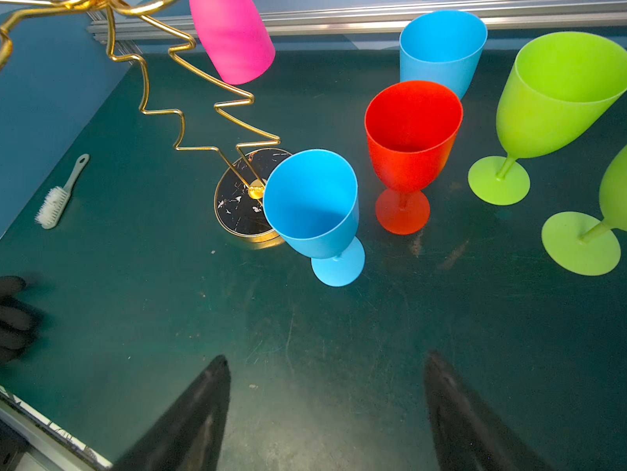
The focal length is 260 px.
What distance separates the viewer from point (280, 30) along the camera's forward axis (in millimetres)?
497

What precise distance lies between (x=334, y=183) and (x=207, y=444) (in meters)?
0.220

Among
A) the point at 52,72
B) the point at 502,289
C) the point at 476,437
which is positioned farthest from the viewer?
the point at 52,72

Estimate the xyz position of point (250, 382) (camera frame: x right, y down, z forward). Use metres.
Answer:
(-0.077, 0.168, 0.341)

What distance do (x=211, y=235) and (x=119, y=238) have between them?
18.8cm

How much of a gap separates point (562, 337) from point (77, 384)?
0.614 m

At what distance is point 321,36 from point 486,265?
1.639ft

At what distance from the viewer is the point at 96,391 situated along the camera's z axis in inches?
15.27

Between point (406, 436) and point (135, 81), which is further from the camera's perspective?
point (135, 81)

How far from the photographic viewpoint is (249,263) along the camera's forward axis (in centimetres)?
40.2

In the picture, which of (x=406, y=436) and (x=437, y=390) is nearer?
(x=437, y=390)

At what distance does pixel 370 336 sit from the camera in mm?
325

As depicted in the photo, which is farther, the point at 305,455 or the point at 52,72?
the point at 52,72

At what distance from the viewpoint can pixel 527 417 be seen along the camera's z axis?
0.867 ft

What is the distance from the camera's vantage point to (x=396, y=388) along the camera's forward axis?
0.300 m

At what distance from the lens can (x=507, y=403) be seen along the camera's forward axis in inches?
10.70

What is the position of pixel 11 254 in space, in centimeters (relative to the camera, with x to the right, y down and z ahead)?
(-59.2, 3.3, 54.0)

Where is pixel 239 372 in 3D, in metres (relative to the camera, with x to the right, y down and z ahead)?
(-0.093, 0.160, 0.349)

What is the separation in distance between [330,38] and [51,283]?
67.5cm

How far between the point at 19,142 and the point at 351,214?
30.92 inches

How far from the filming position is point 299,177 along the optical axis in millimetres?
260

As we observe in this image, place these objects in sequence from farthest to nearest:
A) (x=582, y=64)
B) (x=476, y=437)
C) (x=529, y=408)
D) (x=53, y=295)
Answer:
(x=53, y=295) > (x=529, y=408) > (x=582, y=64) > (x=476, y=437)

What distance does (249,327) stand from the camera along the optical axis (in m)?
0.367
